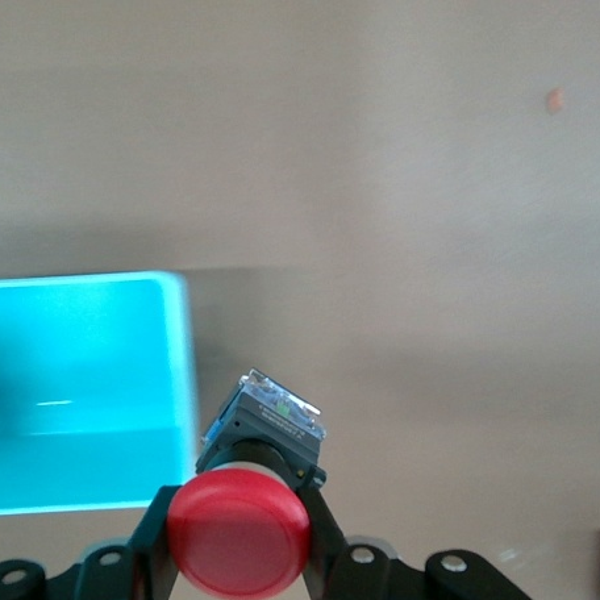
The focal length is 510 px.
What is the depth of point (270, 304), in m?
0.291
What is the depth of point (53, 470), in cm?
27.0
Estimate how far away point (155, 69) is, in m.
0.263
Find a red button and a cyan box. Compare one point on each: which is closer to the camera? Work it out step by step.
Red button: pixel (238, 526), depth ≈ 13.1 cm
Cyan box: pixel (30, 395), depth ≈ 29.7 cm
Compare the depths: 13.1 < 29.7
Answer: red button
